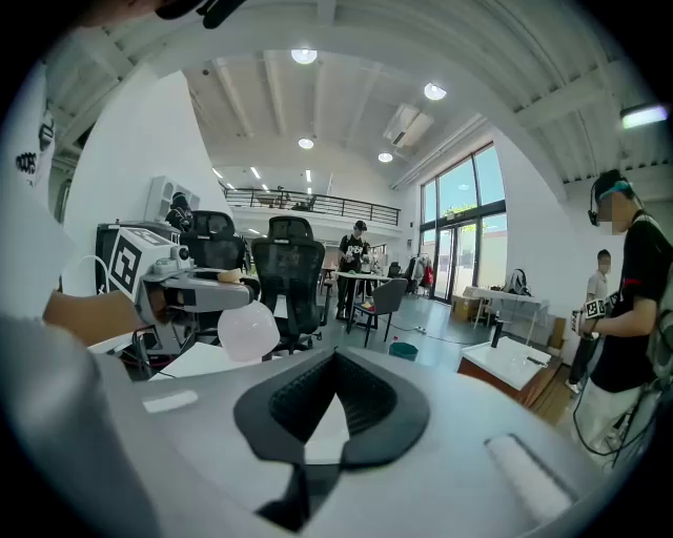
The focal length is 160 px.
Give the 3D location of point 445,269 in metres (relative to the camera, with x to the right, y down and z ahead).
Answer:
(3.332, 0.048, 4.334)

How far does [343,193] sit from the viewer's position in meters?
5.93

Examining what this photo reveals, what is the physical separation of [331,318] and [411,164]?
5.92 meters

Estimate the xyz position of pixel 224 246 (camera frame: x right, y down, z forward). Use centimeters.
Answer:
(-72.9, -14.0, 89.7)

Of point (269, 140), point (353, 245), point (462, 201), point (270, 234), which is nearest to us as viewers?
point (270, 234)

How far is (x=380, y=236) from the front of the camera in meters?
6.22

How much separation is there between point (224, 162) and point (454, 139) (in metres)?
7.96

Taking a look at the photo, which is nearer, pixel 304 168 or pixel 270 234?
pixel 270 234

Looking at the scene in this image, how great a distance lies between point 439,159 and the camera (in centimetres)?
396.8

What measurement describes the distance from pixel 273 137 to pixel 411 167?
5309 millimetres

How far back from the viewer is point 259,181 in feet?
18.45

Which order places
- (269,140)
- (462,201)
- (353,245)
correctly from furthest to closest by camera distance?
(269,140)
(462,201)
(353,245)

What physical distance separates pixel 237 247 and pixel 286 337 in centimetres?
69.3

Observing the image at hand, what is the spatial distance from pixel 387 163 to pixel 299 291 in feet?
22.33

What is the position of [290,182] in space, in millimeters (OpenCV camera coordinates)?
(-1861, -3446, 5781)

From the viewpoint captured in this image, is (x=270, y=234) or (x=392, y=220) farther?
(x=392, y=220)

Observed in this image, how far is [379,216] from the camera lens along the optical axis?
6.10 m

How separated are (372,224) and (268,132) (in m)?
5.46

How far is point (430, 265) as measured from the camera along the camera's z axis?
4.66 m

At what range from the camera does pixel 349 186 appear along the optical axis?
586.1 centimetres

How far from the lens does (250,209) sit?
535.3 cm

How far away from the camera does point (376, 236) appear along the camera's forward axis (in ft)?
20.36
